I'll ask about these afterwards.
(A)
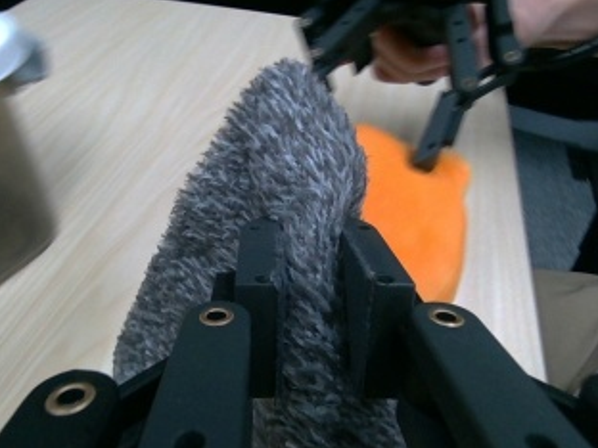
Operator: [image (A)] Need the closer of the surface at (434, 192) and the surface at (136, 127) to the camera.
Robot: Comparing the surface at (434, 192) with the surface at (136, 127), the nearer to the camera is the surface at (434, 192).
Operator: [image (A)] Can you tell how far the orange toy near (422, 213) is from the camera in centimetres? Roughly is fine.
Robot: The orange toy near (422, 213) appears at a camera distance of 19 centimetres.
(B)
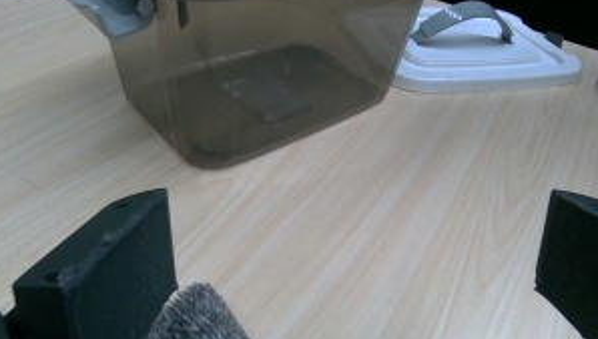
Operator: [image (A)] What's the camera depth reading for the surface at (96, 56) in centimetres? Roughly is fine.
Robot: The surface at (96, 56) appears at a camera distance of 43 centimetres.
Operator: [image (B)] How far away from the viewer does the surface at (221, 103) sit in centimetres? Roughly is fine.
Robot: The estimated depth of the surface at (221, 103) from the camera is 26 centimetres.
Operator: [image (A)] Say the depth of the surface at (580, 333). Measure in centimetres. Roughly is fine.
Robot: The range from the camera to the surface at (580, 333) is 35 centimetres.
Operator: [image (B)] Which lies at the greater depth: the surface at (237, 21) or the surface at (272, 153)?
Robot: Of the two, the surface at (237, 21) and the surface at (272, 153), the farther is the surface at (272, 153).
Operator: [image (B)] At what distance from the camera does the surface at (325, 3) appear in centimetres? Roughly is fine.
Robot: The distance from the camera to the surface at (325, 3) is 26 centimetres.
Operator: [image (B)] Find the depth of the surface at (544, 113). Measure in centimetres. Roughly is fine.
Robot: The distance between the lens and the surface at (544, 113) is 39 centimetres.
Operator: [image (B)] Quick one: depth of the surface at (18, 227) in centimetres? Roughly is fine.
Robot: Seen from the camera, the surface at (18, 227) lies at a depth of 24 centimetres.
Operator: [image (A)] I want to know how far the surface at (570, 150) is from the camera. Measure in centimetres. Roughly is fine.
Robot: The surface at (570, 150) sits 145 centimetres from the camera.
